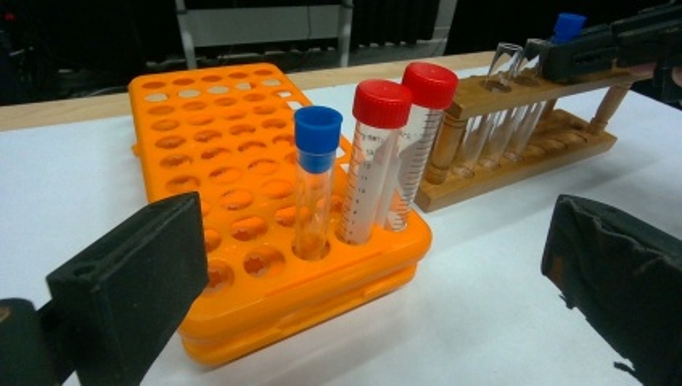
**Question:** will need to grip the blue cap located at [319, 119], how wide is it
(Unit: mm) Return JSON.
**Answer:** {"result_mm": 15}

**Question:** what length is the blue cap located at [319, 119]
(Unit: mm) Return JSON.
**Answer:** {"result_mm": 23}

**Question:** As seen in the photo, which lies farther from the camera: the blue cap located at [319, 119] or the orange rack located at [214, 148]? Return JSON.
**Answer:** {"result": "orange rack"}

